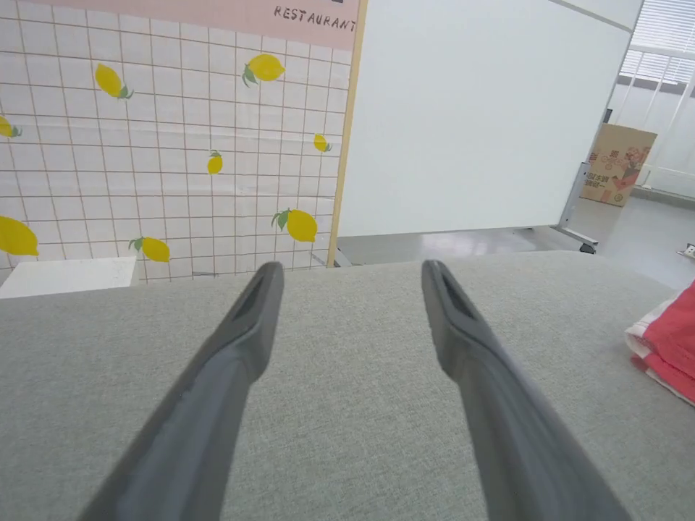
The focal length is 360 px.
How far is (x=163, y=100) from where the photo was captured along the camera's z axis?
64.9 centimetres

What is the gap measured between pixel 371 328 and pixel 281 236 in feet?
2.05

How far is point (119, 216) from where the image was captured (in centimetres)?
71.5

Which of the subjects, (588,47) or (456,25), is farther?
(588,47)

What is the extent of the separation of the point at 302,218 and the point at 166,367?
2.211 feet

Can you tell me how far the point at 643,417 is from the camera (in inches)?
10.01

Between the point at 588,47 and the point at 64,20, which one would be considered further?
the point at 588,47

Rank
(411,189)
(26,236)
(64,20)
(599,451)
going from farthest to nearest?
1. (411,189)
2. (26,236)
3. (64,20)
4. (599,451)

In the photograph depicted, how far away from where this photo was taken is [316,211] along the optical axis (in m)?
0.89

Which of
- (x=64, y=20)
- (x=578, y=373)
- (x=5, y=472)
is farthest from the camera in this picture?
(x=64, y=20)

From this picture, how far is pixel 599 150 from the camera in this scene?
226.5 centimetres

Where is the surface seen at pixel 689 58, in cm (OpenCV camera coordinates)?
(235.5, -139.0, 231.2)

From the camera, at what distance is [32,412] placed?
0.19 m

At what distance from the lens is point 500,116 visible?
3.871 feet

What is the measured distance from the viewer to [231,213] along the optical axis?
31.75 inches

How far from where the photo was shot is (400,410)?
0.750 ft

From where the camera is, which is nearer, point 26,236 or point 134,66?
point 134,66

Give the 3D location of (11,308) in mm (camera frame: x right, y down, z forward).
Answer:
(-269, 39, 267)

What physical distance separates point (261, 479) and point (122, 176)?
0.71 meters

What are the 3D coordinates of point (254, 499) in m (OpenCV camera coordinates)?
(-0.045, 0.115, 0.169)

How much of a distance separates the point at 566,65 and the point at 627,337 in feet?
4.08

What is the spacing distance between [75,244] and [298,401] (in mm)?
732

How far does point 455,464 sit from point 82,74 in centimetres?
78.2
